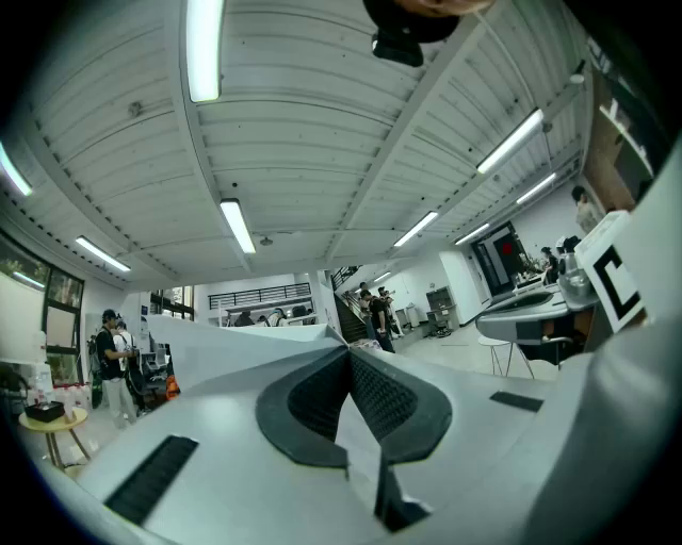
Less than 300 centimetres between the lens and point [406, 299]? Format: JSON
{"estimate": false}
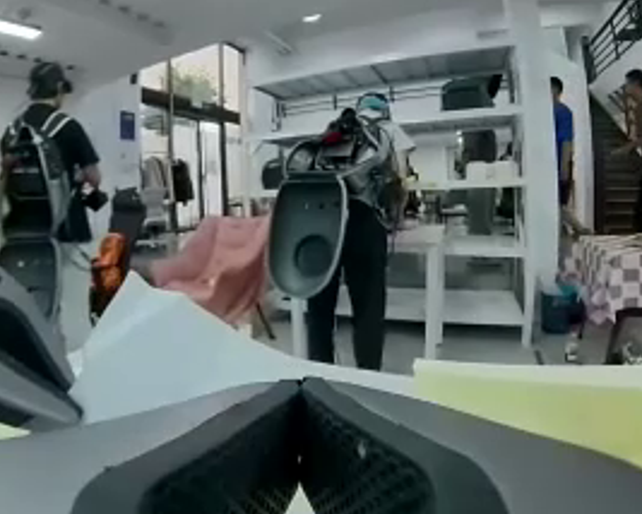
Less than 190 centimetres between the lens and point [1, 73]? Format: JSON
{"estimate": false}
